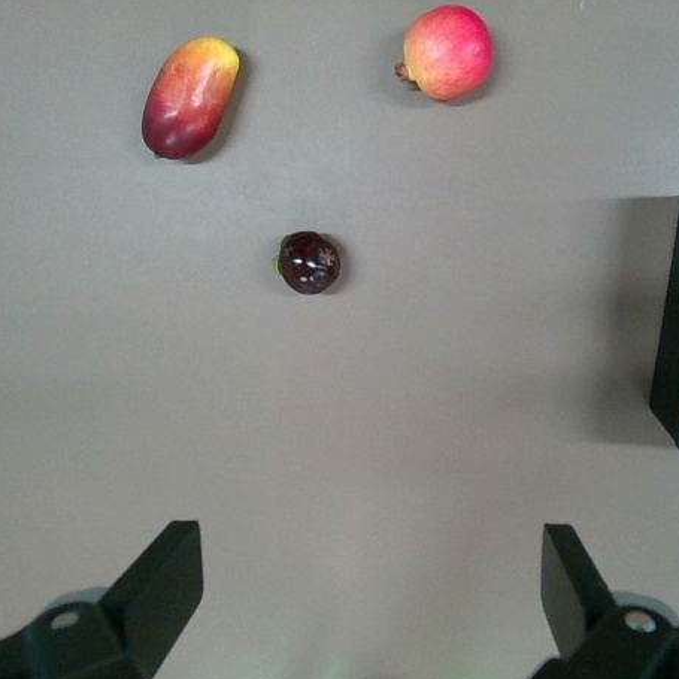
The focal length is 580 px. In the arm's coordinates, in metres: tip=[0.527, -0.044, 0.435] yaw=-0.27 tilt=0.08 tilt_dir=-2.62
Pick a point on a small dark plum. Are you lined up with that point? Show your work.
Small dark plum: at (308, 260)
Spot straight below the gripper: (422, 332)
Error right in the image ≈ -0.105 m
Error up in the image ≈ 0.077 m
Image right, in the arm's axes = (cos(yaw), sin(yaw)) = (cos(-0.27), sin(-0.27)) = (0.964, -0.267)
Image up, in the arm's axes = (-sin(yaw), cos(yaw)) = (0.267, 0.964)
Move = error right * image right + error up * image up = -0.105 * (0.964, -0.267) + 0.077 * (0.267, 0.964) = (-0.081, 0.102) m
New position = tip + move = (0.527, -0.044) + (-0.081, 0.102) = (0.446, 0.058) m
Length of the move = sqrt((-0.081)^2 + 0.102^2) = 0.130 m
Lined up (within 0.02 m)? 0.130 >= 0.02, so no
